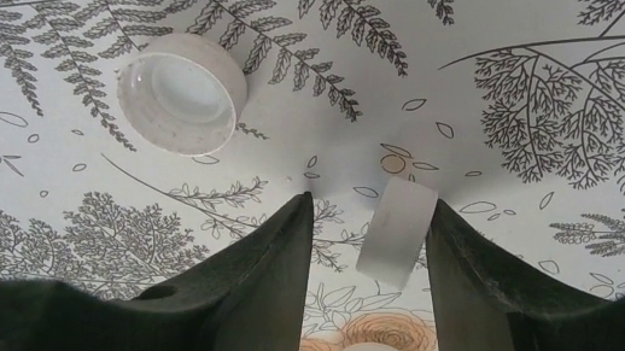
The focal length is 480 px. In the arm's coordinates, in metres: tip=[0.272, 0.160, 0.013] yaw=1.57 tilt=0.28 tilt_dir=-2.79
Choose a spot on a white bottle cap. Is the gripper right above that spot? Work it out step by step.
White bottle cap: pixel (184, 87)
Spot straight below the gripper: (367, 206)
Offset right in the picture ≈ -0.050 m
Offset up in the picture ≈ 0.040 m
Picture right, in the arm's axes = (cos(yaw), sin(yaw)) = (cos(1.57), sin(1.57)) = (0.001, 1.000)
Picture up, in the arm's axes = (-sin(yaw), cos(yaw)) = (-1.000, 0.001)
Move = offset right × picture right + offset up × picture up = -0.050 × (0.001, 1.000) + 0.040 × (-1.000, 0.001) = (-0.040, -0.050) m
Target = tip + move = (0.272, 0.160) + (-0.040, -0.050) = (0.232, 0.110) m
Length of the move = √((-0.040)² + (-0.050)²) = 0.064 m
Lined up (within 0.02 m)? 0.064 ≥ 0.02, so no
